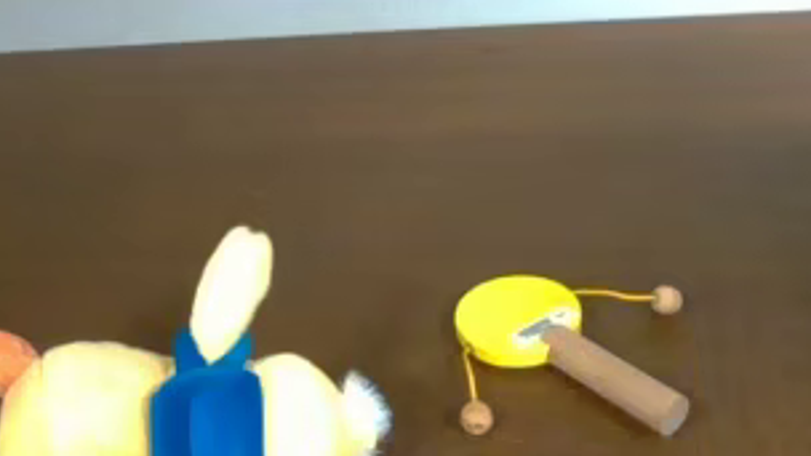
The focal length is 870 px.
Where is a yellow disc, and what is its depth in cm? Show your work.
Location: (508, 302)
Edge pixels: (454, 321), (580, 321)
Span in the image = 580 - 454 = 126 px
Physical span: about 4.9 cm
Depth = focal length * physical span / span in the image = 870 * 4.9 / 126 = 33.8 cm
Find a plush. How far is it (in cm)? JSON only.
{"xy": [201, 436], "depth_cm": 26.1}
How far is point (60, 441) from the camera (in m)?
0.25
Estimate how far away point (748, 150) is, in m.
0.44
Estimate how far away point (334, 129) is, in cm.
51.3
